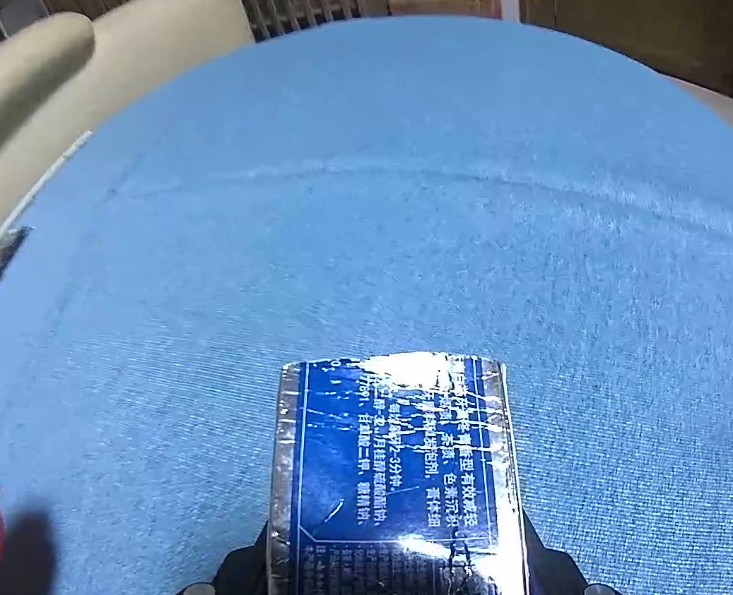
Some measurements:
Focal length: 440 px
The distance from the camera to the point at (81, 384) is 19.4 centimetres.
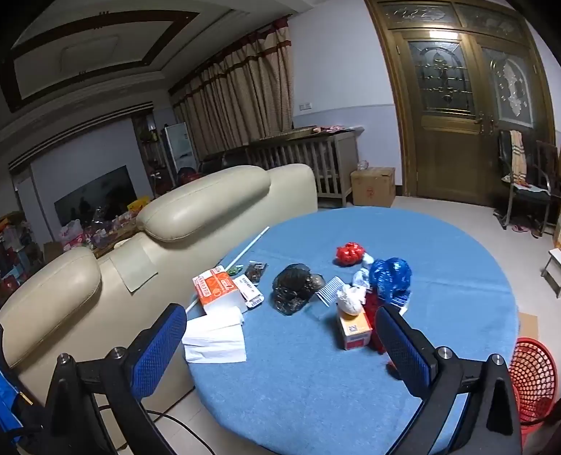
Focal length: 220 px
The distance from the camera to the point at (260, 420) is 22.9 centimetres.
